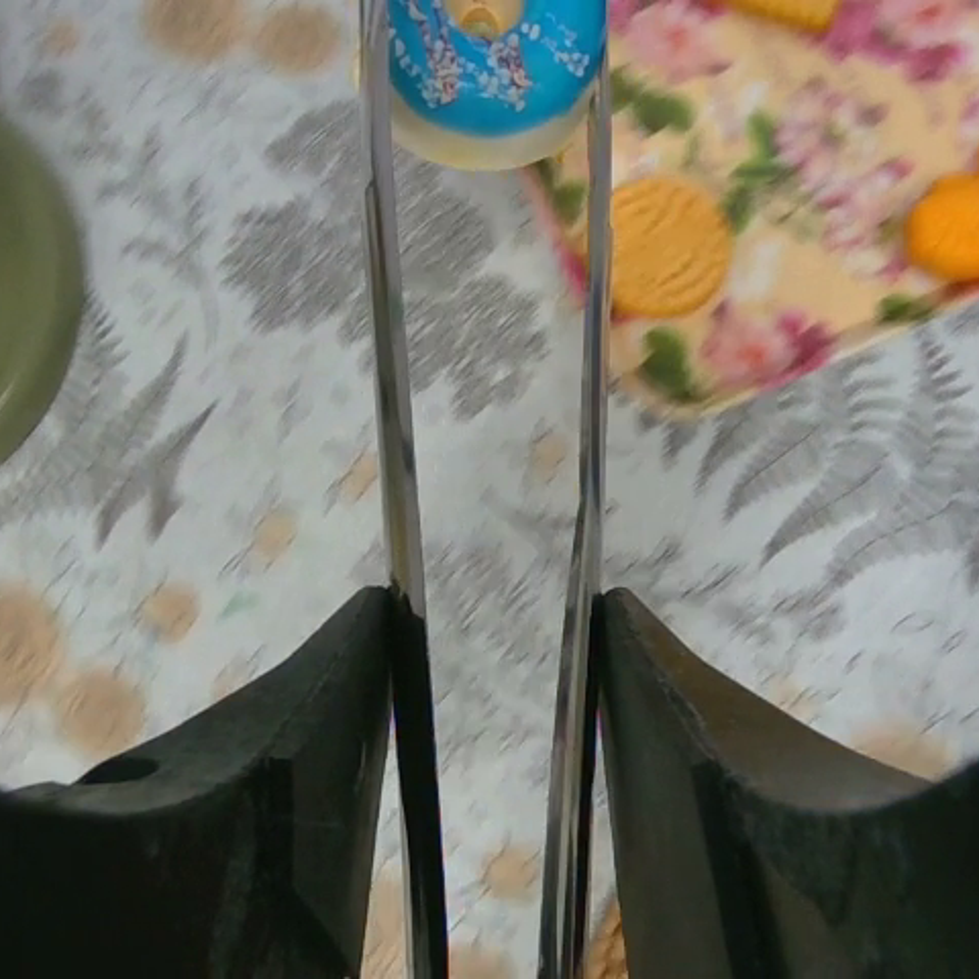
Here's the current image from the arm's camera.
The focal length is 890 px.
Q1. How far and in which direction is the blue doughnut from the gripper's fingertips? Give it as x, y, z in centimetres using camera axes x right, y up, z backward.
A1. (-0.2, 10.8, -4.2)

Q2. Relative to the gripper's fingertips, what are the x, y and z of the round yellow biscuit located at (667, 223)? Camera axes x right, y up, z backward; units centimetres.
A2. (5.6, 10.9, -14.1)

